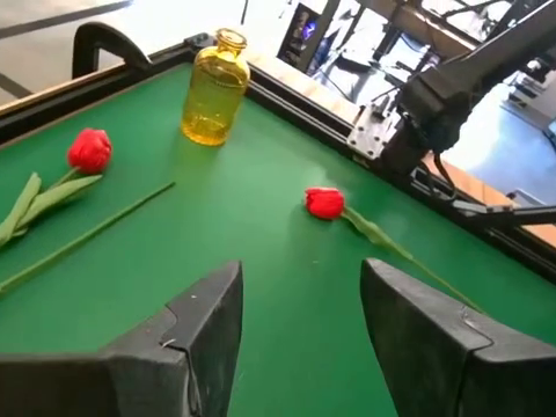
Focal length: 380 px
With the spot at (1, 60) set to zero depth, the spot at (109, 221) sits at -52.4 in.
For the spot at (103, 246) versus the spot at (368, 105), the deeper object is the spot at (368, 105).
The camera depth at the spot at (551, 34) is 18.3 in.
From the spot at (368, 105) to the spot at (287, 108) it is 7.6 in.
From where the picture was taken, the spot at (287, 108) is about 22.5 in away.
